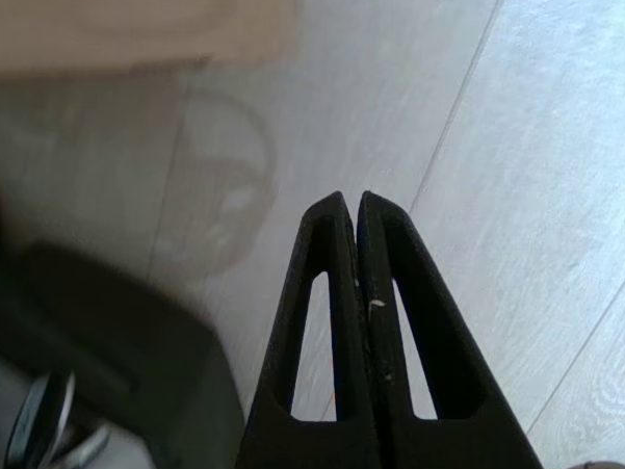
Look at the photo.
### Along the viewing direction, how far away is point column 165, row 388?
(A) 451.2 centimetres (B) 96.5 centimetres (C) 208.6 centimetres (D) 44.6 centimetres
(D) 44.6 centimetres

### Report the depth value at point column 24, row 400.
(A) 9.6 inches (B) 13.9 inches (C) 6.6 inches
(B) 13.9 inches

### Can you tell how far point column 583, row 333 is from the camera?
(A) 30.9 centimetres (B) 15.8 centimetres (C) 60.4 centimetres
(C) 60.4 centimetres

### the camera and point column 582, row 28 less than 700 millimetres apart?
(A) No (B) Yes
(B) Yes

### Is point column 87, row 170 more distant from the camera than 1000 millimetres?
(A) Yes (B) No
(B) No

